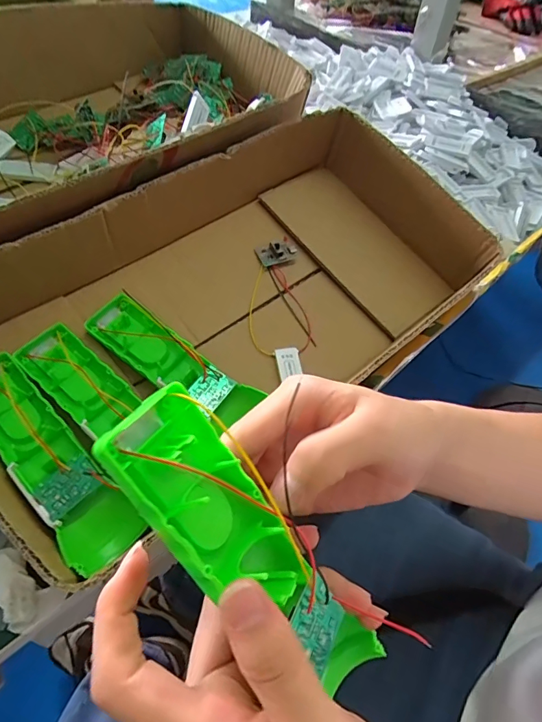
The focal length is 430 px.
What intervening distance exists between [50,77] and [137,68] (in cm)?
9.8

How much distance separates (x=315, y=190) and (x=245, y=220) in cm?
9.1

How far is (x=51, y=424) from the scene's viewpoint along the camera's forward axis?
0.974 ft

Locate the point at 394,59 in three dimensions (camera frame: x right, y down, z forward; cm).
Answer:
(18.4, -45.0, 64.9)

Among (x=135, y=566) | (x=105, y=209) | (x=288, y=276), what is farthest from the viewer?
(x=288, y=276)

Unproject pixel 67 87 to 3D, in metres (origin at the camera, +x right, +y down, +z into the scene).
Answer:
(-0.237, -0.319, 0.506)

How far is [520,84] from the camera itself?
0.911m

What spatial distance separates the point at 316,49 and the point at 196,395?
0.691 m

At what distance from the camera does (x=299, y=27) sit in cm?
84.1

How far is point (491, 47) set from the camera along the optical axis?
3.371 feet

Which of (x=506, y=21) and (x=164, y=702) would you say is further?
(x=506, y=21)

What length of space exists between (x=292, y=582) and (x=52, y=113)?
0.484 meters

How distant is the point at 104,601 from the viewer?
15.0cm

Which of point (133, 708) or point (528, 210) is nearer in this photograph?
point (133, 708)

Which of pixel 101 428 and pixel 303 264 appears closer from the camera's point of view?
pixel 101 428

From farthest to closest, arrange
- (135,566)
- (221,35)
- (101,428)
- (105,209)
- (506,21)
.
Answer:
(506,21), (221,35), (105,209), (101,428), (135,566)

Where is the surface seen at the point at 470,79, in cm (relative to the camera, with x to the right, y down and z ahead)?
(40.9, -57.8, 89.2)

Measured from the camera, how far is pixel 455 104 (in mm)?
581

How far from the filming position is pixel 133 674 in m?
0.139

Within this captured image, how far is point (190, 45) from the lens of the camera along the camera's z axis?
1.704 feet

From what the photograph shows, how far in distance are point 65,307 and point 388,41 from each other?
0.679m

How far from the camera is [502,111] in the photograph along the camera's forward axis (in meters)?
0.622

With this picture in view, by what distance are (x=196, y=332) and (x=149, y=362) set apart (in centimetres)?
5.4
